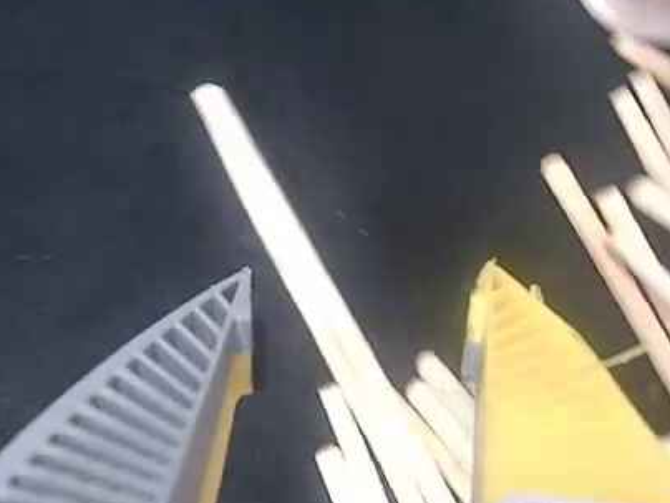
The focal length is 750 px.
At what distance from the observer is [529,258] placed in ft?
0.559

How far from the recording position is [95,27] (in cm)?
16.6

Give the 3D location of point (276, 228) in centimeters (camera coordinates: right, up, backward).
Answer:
(-1.3, 0.5, -16.5)

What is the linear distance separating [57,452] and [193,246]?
0.081 meters

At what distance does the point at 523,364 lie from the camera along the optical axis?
0.361 feet

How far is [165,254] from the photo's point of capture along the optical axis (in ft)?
0.556

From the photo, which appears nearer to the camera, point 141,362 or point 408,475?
point 141,362

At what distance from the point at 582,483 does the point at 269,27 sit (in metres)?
0.118

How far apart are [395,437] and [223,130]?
0.077 meters

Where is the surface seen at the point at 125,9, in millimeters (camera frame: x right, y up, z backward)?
(-47, 54, -166)

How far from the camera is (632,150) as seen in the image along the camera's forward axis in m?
0.169

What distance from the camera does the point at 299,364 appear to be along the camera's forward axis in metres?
0.171

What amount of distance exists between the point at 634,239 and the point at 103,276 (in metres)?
0.119

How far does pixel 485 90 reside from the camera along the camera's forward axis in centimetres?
16.8

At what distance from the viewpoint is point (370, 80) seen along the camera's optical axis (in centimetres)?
16.7

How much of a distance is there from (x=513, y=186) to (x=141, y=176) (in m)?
0.084

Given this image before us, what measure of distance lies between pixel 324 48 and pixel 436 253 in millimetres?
53

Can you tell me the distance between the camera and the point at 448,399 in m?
0.168

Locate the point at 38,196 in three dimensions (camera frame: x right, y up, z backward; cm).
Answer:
(-6.6, 1.2, -16.8)

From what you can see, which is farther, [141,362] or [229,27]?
[229,27]
